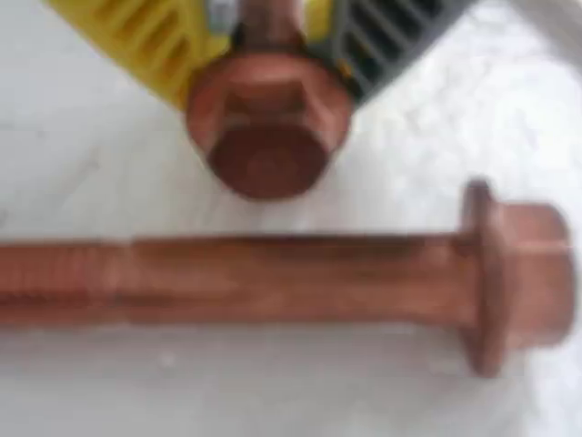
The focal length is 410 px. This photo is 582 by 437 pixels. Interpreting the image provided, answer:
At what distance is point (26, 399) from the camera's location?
0.139 meters

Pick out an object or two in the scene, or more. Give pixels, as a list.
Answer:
- copper bolt [268,128]
